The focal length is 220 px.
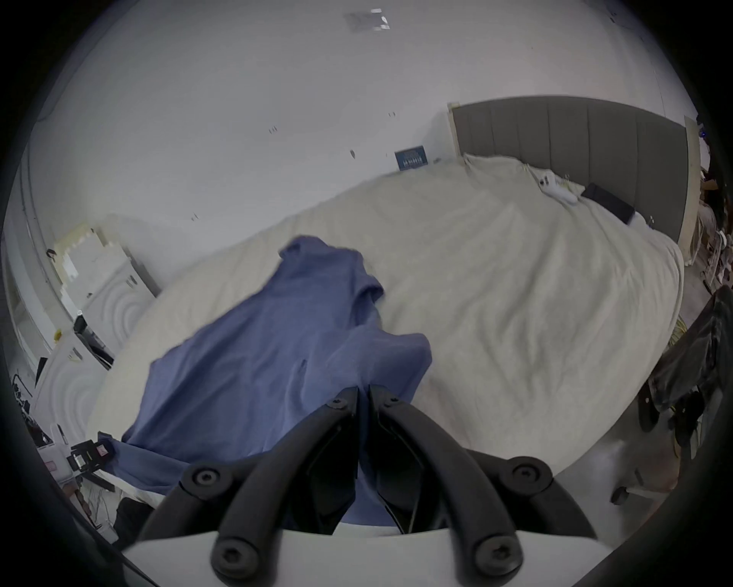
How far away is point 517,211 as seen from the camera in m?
0.397

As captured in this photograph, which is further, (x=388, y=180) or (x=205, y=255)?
(x=205, y=255)

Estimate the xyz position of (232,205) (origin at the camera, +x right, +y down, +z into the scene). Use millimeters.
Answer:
(-744, -490, 991)

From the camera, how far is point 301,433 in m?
0.063

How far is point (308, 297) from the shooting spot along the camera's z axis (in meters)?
0.371

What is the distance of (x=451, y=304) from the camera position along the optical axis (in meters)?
0.282

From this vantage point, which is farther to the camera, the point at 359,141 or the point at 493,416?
the point at 359,141

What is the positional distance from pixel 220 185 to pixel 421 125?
1.152m

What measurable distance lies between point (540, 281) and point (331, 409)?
1.063ft

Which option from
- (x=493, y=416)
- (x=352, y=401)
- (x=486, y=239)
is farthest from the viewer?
(x=486, y=239)

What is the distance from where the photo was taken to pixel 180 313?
55.7 cm

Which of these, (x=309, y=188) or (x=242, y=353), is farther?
(x=309, y=188)

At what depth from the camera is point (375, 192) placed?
79.1 centimetres

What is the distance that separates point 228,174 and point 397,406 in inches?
51.22

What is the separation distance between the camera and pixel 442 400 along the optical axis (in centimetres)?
19.4

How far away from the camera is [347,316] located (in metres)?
0.308

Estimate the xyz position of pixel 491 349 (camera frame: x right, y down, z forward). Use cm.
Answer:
(14.1, 6.3, 21.5)

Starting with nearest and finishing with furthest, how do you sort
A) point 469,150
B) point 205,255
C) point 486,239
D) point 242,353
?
1. point 242,353
2. point 486,239
3. point 469,150
4. point 205,255

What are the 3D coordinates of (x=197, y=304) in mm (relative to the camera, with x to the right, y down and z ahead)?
(-535, 32, 555)

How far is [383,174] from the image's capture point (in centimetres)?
108.1

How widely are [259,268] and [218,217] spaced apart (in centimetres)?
77.6

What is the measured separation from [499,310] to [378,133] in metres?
1.120

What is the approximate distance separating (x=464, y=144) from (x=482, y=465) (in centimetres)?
126.1
